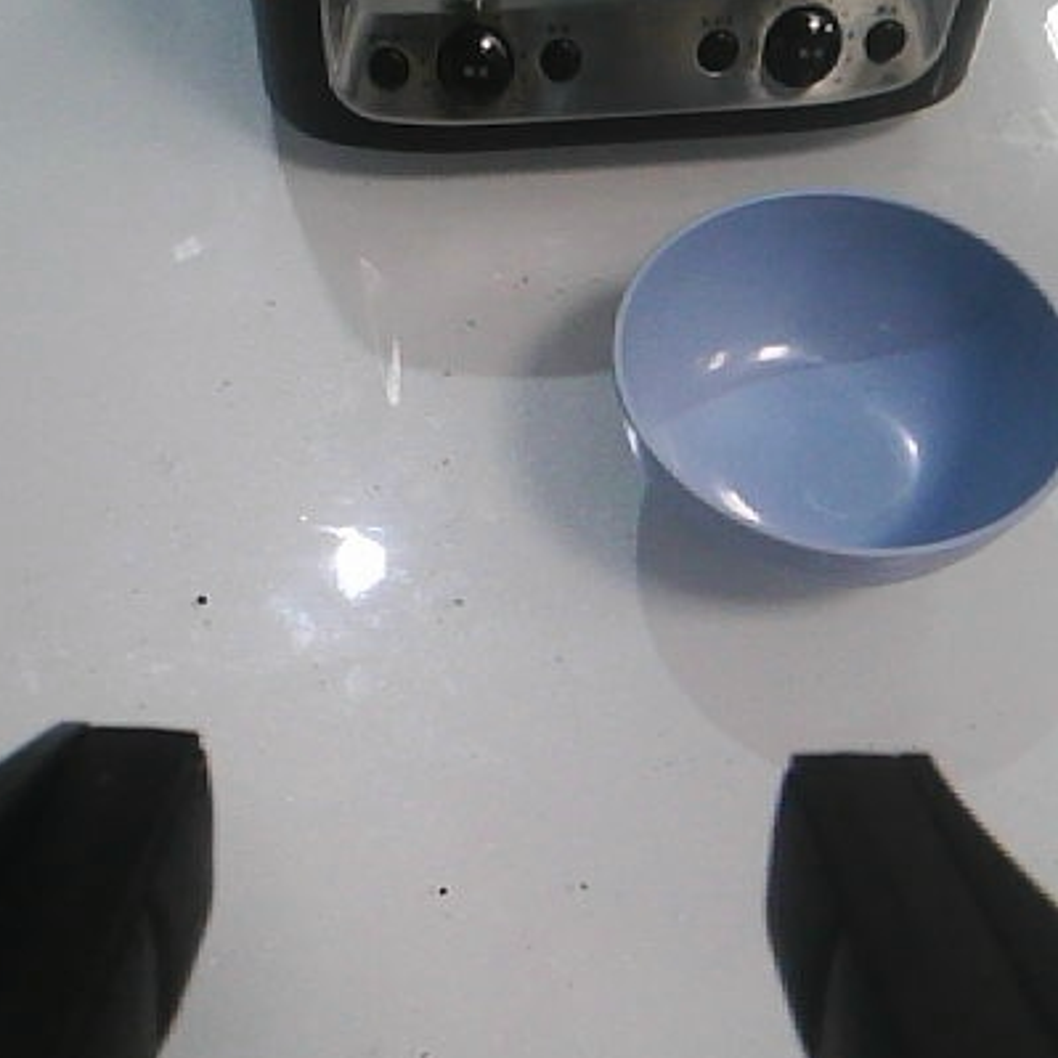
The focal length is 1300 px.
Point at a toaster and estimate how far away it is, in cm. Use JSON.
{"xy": [430, 51], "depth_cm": 44.8}
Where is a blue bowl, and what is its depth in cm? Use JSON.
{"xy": [841, 369], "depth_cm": 43.1}
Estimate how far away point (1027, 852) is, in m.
0.354
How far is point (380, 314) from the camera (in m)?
0.455
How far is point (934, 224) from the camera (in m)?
0.404
